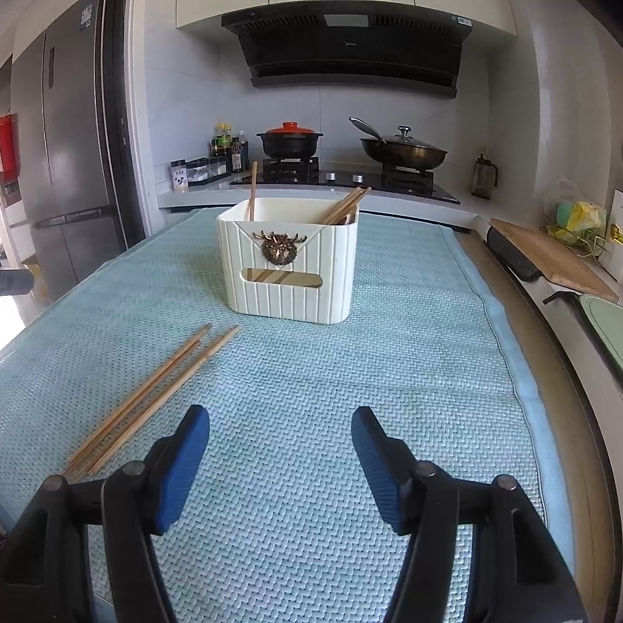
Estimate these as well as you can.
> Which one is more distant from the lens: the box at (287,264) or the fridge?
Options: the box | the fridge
the fridge
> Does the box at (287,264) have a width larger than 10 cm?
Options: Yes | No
Yes
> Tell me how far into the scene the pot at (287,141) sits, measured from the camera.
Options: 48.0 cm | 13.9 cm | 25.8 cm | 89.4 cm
89.4 cm
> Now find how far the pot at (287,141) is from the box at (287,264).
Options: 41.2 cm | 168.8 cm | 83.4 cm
83.4 cm
